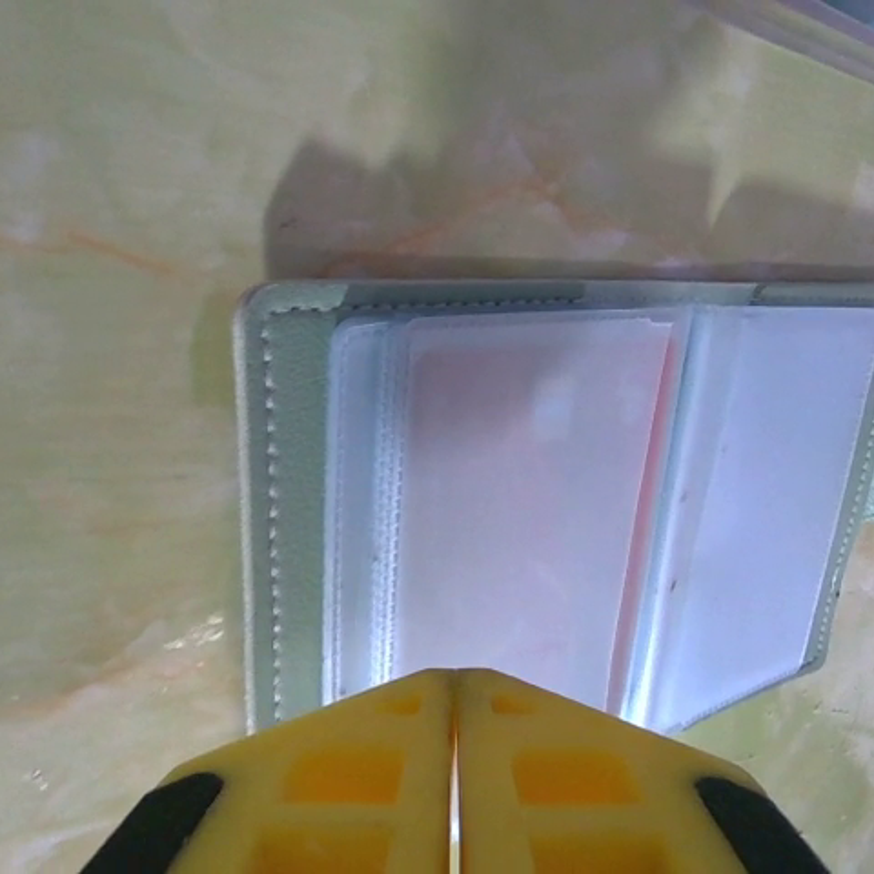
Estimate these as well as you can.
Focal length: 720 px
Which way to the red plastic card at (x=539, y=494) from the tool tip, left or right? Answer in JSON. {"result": "right"}
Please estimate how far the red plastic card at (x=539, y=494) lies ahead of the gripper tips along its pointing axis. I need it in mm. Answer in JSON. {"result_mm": 31}
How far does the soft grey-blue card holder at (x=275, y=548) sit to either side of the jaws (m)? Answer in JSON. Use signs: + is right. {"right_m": -0.026}
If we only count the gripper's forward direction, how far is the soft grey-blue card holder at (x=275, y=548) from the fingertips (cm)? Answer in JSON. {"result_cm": 1.3}
